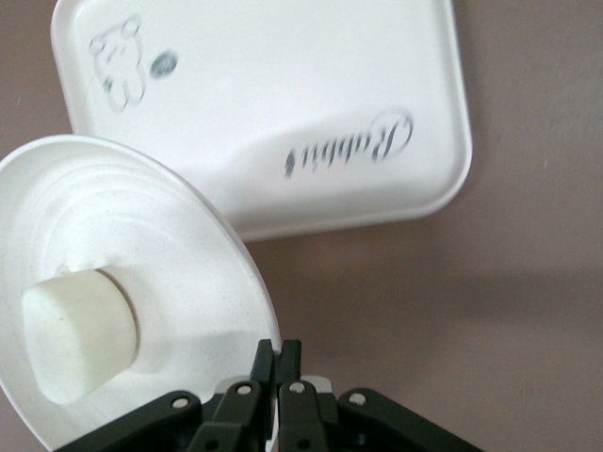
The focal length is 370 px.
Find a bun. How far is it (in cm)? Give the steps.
Position in the image: (78, 332)
Edges: (61, 275), (98, 387)
Size in the image = sqrt((98 - 61)^2 + (387 - 275)^2) = 118 px
Real size ≈ 5.7 cm
Depth = focal length * real size / size in the image = 370 * 5.7 / 118 = 17.9 cm
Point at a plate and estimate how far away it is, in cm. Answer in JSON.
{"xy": [170, 254], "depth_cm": 17.1}
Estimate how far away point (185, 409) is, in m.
0.106
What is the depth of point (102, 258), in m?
0.186
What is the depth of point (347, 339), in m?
0.252
